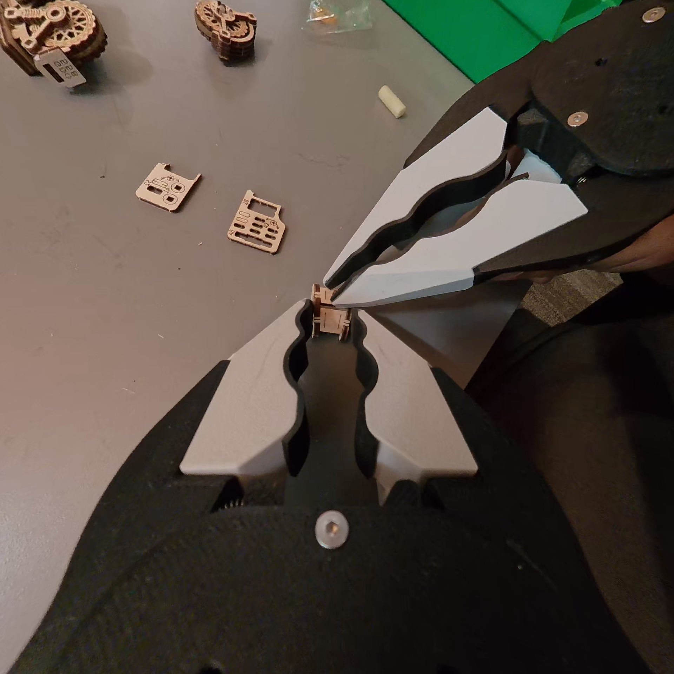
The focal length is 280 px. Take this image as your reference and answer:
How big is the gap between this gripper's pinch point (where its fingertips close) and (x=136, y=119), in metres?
0.169

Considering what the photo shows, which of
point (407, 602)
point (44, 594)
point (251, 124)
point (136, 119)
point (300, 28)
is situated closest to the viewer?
point (407, 602)

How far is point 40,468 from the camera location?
108 millimetres

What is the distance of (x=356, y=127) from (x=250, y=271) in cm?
15.3

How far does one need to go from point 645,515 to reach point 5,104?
363 mm

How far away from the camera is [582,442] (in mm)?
139

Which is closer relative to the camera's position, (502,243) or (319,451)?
(502,243)

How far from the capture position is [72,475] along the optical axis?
0.361ft

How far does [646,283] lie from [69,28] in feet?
1.329

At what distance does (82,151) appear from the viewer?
0.155 meters

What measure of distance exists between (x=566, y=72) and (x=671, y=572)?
0.186 m

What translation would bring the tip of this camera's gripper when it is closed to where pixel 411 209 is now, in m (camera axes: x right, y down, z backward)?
(0.033, -0.042, 0.028)

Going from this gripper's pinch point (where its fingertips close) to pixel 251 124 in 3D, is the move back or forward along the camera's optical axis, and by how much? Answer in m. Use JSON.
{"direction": "forward", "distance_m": 0.040}

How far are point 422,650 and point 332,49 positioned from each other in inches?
14.01

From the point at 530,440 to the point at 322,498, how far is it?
113 millimetres

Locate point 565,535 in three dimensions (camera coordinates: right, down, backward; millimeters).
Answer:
(43, 37, -53)

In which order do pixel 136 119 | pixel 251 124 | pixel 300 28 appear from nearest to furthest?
pixel 136 119 < pixel 251 124 < pixel 300 28

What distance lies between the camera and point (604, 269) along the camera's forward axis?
0.478 ft

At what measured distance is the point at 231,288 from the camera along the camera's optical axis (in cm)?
15.2

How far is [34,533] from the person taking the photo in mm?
102

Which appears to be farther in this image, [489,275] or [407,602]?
[489,275]

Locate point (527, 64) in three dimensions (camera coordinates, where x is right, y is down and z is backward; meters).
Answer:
(0.079, -0.113, -0.117)

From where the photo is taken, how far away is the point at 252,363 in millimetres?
94

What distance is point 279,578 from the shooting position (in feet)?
0.146

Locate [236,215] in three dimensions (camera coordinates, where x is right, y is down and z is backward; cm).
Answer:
(-5.8, -7.0, -16.3)

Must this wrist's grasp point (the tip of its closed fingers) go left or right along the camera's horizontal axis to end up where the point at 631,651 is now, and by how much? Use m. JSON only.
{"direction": "right", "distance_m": 0.043}

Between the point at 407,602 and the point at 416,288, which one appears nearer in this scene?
the point at 407,602
